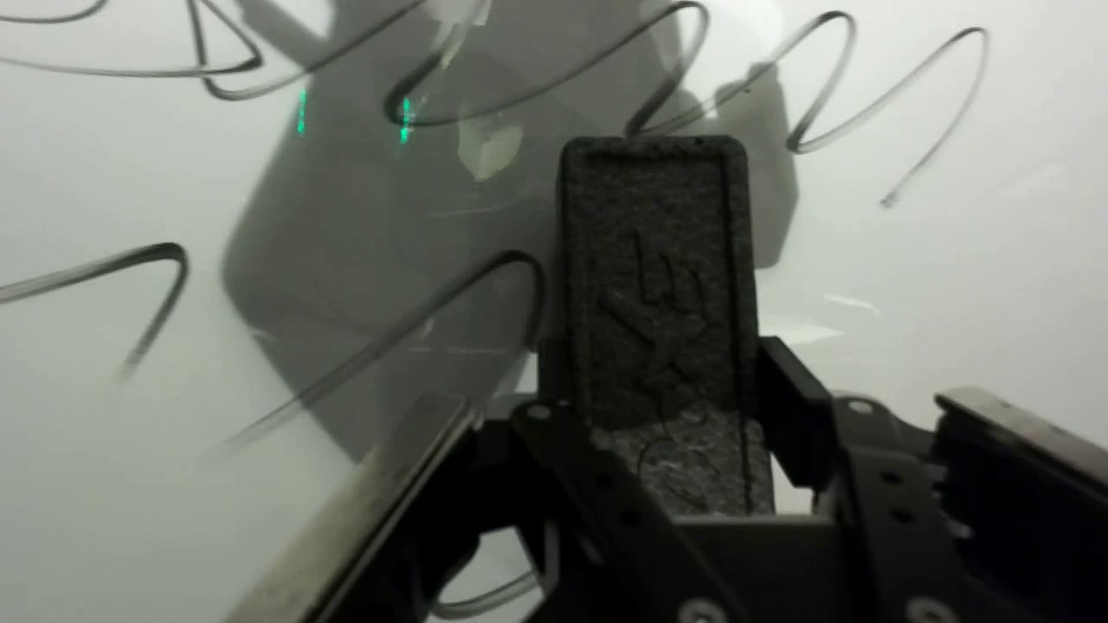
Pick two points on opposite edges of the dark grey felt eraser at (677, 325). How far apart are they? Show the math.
Real size ~ 4.8 cm
Opposite edges: (568, 334), (756, 319)
Apparent size = sqrt((756 - 568)**2 + (334 - 319)**2) = 189 px
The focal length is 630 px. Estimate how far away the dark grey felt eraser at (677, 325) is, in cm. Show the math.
Depth = focal length * real size / apparent size = 630 * 4.8 / 189 = 16.0 cm
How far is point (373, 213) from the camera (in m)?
0.205
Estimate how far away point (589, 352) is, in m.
0.157
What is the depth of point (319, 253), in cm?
20.3
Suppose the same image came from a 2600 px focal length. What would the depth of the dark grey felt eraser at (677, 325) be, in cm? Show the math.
Depth = focal length * real size / apparent size = 2600 * 4.8 / 189 = 66.0 cm
